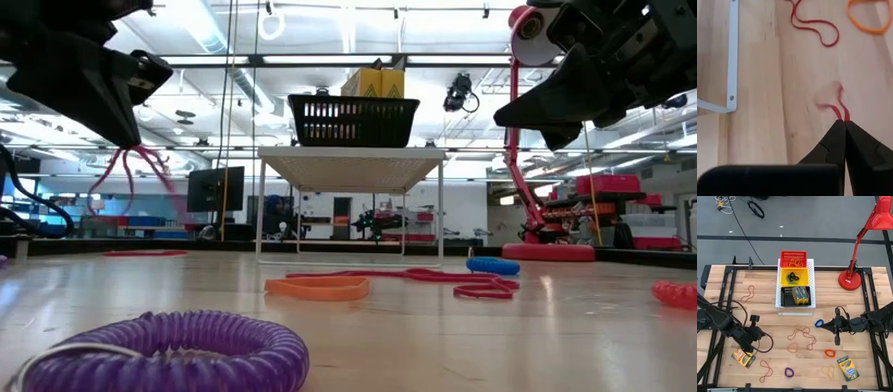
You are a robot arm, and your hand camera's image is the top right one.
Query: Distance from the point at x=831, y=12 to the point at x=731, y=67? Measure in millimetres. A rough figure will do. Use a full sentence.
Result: The point at x=731, y=67 and the point at x=831, y=12 sit about 160 millimetres from each other.
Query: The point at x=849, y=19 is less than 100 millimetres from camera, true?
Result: Nope.
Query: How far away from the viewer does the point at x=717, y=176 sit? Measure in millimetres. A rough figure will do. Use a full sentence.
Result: Relative to the camera, the point at x=717, y=176 sits at a depth of 38 millimetres.
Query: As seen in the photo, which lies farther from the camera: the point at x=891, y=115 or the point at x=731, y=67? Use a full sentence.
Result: Between the point at x=891, y=115 and the point at x=731, y=67, the object deeper in the scene is the point at x=731, y=67.
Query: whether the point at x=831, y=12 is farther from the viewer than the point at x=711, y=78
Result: Nope.
